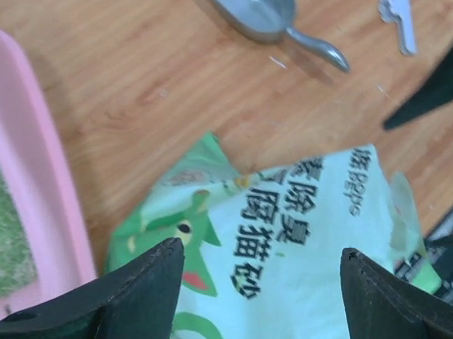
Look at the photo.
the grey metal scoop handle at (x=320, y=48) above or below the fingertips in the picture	Above.
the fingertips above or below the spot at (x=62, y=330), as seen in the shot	Above.
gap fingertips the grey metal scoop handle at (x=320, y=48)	15.4 in.
